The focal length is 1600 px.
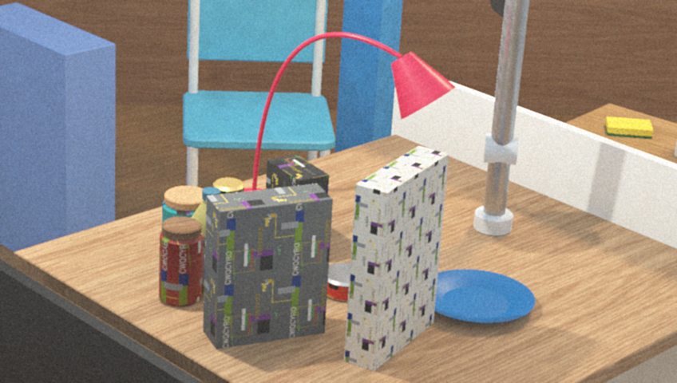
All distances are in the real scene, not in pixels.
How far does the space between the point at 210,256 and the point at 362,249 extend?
0.241 m

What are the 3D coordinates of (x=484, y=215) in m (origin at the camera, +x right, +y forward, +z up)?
(0.263, 2.884, -0.043)

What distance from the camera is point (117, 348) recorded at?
85.39 inches

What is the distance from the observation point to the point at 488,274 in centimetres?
270.1

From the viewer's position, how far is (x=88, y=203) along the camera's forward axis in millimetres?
4630

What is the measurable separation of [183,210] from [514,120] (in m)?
0.616

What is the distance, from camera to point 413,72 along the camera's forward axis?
2668 mm

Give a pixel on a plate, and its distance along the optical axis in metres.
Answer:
(481, 296), 2.649 metres

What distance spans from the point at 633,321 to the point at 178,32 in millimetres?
3653

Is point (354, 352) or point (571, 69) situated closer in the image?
point (354, 352)

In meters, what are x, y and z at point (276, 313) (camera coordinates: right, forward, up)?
(-0.095, 2.456, -0.189)

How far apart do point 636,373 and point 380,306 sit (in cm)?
84.4

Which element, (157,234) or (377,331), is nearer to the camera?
(377,331)

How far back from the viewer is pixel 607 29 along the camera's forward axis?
6148 mm

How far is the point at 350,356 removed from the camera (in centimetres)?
241.7

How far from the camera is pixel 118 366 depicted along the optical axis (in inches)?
85.76

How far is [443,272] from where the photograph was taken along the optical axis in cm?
269.5

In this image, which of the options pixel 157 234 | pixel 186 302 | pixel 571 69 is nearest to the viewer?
pixel 186 302
